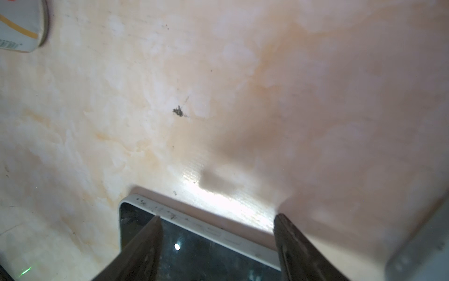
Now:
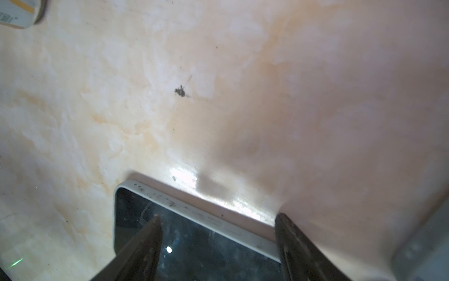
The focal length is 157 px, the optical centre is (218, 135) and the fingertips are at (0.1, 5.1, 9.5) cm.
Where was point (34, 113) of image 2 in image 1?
[40, 131]
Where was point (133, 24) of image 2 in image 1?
[131, 48]
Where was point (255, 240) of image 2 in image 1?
[253, 248]
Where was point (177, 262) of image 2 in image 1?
[181, 272]
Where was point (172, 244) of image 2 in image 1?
[175, 255]
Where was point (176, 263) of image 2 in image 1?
[180, 273]
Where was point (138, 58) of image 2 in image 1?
[137, 80]
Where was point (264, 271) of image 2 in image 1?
[264, 279]
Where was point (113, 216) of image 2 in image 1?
[118, 229]
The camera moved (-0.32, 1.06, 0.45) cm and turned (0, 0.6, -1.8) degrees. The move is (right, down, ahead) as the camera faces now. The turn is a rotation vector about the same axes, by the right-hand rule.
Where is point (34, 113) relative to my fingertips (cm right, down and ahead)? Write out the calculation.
Match in image 1: (40, 131)
Lens distortion: small, but non-square pixels can throw off triangulation
Estimated depth ≈ 16.5 cm
Right of the camera ≈ -19.4 cm
Down from the camera ≈ -2.1 cm
Offset = (right, down, depth) - fingertips = (-19.4, -2.1, 16.5) - (0.1, 5.1, 9.5) = (-19.5, -7.2, 7.0) cm
Between the fingers? no
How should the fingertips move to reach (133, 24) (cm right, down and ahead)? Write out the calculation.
Match in image 1: (131, 48)
Lens distortion: small
With the camera's turn undone = (131, 48) rotated by (0, -0.6, 1.8) degrees = (132, 45)
Disparity in y = 45 - 24 = 21 px
Pixels from centre = 45 - 135 = -90 px
Depth = (focal length × move down - pixels from centre × move ahead) / disparity = (157 × 1.06 - (-90) × 0.45) / 21 = (166.42 - (-40.5)) / 21 = 206.92 / 21 = 9.9 cm
Right of the camera ≈ -5.4 cm
Down from the camera ≈ -6.5 cm
Offset = (right, down, depth) - fingertips = (-5.4, -6.5, 9.9) - (0.1, 5.1, 9.5) = (-5.5, -11.6, 0.4) cm
Between the fingers? no
